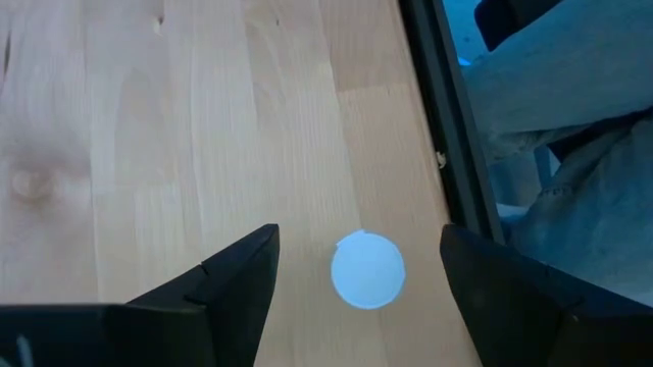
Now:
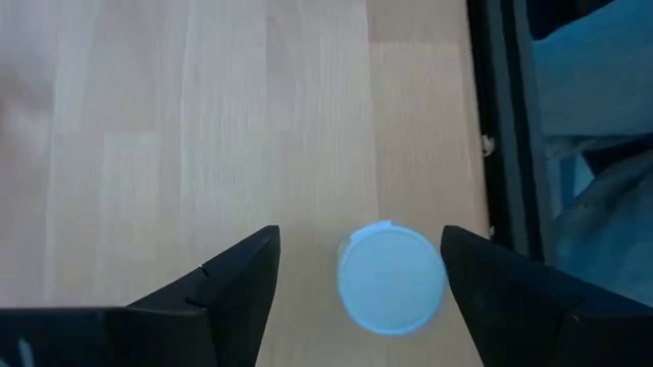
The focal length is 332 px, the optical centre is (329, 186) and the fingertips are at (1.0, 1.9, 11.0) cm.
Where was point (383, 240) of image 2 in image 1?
[359, 244]
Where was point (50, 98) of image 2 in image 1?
[88, 165]
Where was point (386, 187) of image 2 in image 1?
[363, 203]
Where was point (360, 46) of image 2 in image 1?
[330, 95]
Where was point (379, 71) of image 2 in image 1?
[346, 113]
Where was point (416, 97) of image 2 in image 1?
[379, 129]
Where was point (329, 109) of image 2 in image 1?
[310, 147]
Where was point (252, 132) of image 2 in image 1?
[252, 173]
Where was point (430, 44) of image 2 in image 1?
[384, 86]
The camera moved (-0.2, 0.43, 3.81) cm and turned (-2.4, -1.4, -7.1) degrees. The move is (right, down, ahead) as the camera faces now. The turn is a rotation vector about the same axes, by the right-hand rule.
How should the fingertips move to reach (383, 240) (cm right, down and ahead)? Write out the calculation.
In image 1: (359, 244)
Lens distortion: small
Corrected for the turn = (359, 244) rotated by (2.4, 1.4, 7.1) degrees = (360, 234)
Shift in x = 360 - 383 = -23 px
Pixels from centre = 360 - 329 = 31 px
Depth = (focal length * move right - pixels from centre * move ahead) / shift = (332 * (-0.2) - 31 * 3.81) / (-23) = (-66.4 - 118.11) / (-23) = -184.51 / (-23) = 8.0 cm
Right of the camera = (x - centre x) * depth / focal length = (383 - 329) * 8.0 / 332 = 1.3 cm
Down from the camera = (y - centre y) * depth / focal length = (240 - 186) * 8.0 / 332 = 1.3 cm
Offset = (right, down, depth) - fingertips = (1.3, 1.3, 8.0) - (1.0, 1.9, 11.0) = (0.3, -0.6, -3.0) cm
Is that point where the fingertips would close? maybe
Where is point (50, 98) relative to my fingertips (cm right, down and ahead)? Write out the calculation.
In image 1: (88, 165)
Lens distortion: small
Corrected for the turn = (88, 165) rotated by (2.4, 1.4, 7.1) degrees = (104, 123)
Shift in x = 104 - 50 = 54 px
Pixels from centre = 104 - 329 = -225 px
Depth = (focal length * move right - pixels from centre * move ahead) / shift = (332 * (-0.2) - (-225) * 3.81) / 54 = (-66.4 - (-857.25)) / 54 = 790.85 / 54 = 14.6 cm
Right of the camera ~ -12.5 cm
Down from the camera ~ -4.0 cm
Offset = (right, down, depth) - fingertips = (-12.5, -4.0, 14.6) - (1.0, 1.9, 11.0) = (-13.5, -5.9, 3.6) cm
Is that point where the fingertips would close? no
